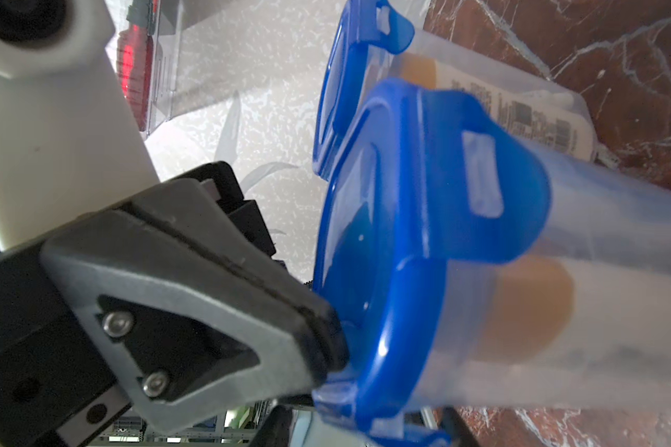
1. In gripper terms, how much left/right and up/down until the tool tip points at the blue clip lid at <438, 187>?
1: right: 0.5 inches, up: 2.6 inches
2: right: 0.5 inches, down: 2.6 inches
1
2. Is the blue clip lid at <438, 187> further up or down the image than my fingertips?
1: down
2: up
2
